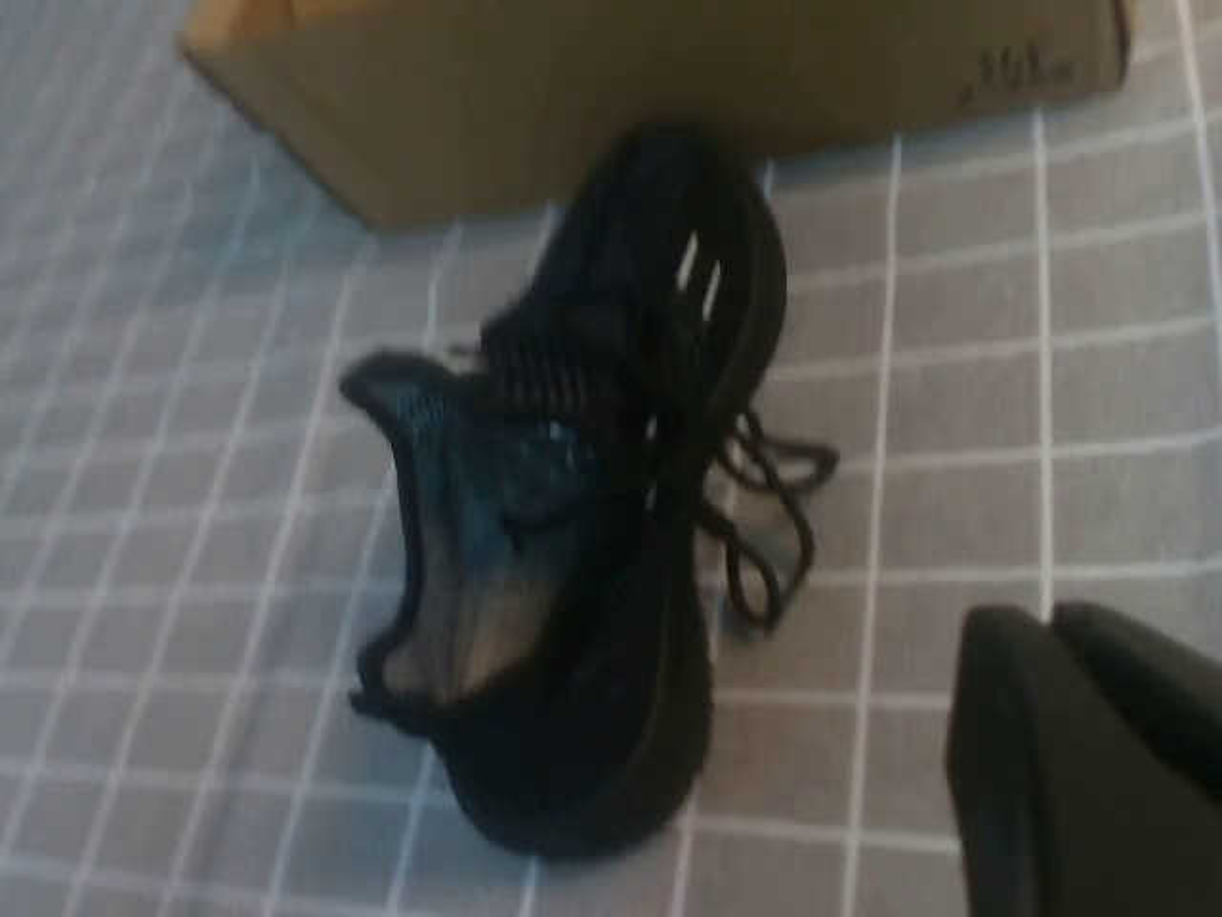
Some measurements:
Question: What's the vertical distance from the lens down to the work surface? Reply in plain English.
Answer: The camera is 313 mm above the work surface.

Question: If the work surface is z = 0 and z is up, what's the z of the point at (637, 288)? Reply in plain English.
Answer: The point at (637, 288) is 50 mm above the work surface.

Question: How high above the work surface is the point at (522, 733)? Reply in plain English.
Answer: Measured up from the work surface, the point at (522, 733) is at 37 mm.

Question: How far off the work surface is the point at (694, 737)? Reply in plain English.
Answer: The point at (694, 737) is 15 mm above the work surface.

